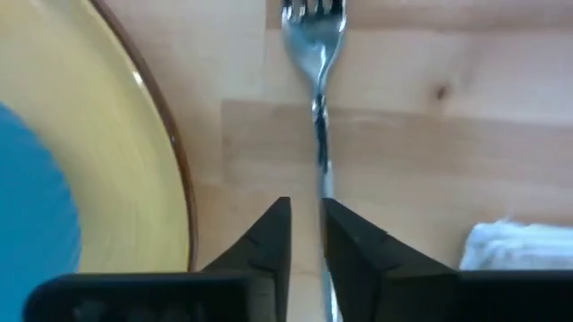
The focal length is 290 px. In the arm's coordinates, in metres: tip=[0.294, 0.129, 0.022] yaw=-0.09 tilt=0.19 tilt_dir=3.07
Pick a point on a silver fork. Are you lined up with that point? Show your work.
Silver fork: at (313, 27)
Going straight down, the gripper lands at: (320, 175)
Offset right in the image ≈ -0.005 m
Offset up in the image ≈ 0.065 m
Image right, in the arm's axes = (cos(yaw), sin(yaw)) = (cos(-0.09), sin(-0.09)) = (0.996, -0.090)
Image up, in the arm's axes = (-sin(yaw), cos(yaw)) = (0.090, 0.996)
Move = offset right × image right + offset up × image up = -0.005 × (0.996, -0.090) + 0.065 × (0.090, 0.996) = (0.001, 0.065) m
New position = tip + move = (0.294, 0.129) + (0.001, 0.065) = (0.295, 0.194) m
Length of the move = √(0.001² + 0.065²) = 0.065 m
Lined up (within 0.02 m)? 0.065 ≥ 0.02, so no
